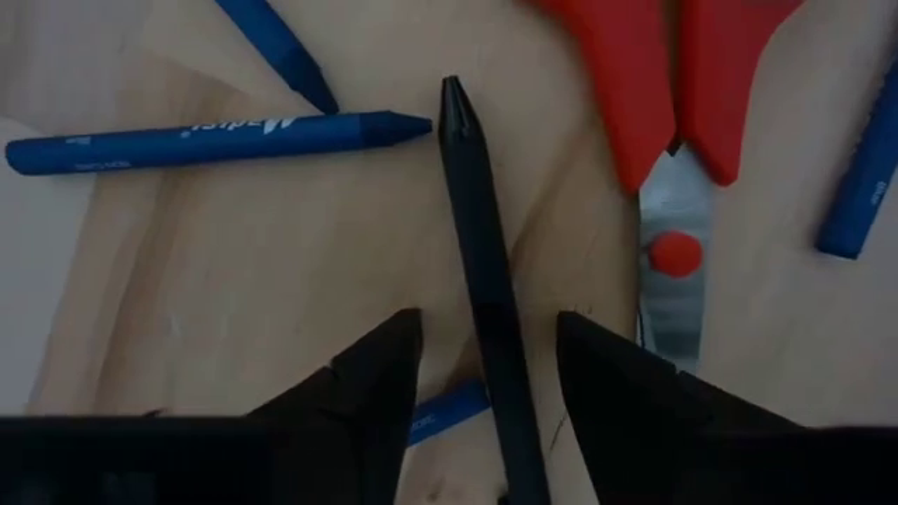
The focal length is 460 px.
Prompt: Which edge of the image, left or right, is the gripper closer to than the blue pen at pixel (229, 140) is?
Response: Right.

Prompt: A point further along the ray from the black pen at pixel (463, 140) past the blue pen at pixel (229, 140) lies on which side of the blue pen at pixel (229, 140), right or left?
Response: Left.

